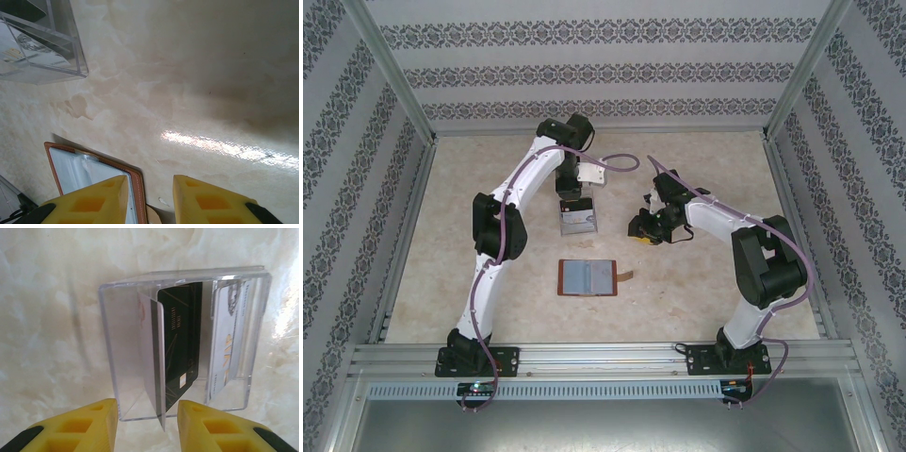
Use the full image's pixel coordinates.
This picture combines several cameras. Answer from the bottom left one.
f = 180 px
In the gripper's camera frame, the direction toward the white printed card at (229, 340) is up.
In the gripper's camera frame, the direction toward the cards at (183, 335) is up.
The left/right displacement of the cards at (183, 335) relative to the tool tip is three centimetres right.
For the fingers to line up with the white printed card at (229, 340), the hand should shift six centimetres right.
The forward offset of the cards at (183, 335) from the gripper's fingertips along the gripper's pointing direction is six centimetres.
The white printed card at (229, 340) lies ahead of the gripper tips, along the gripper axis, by six centimetres.
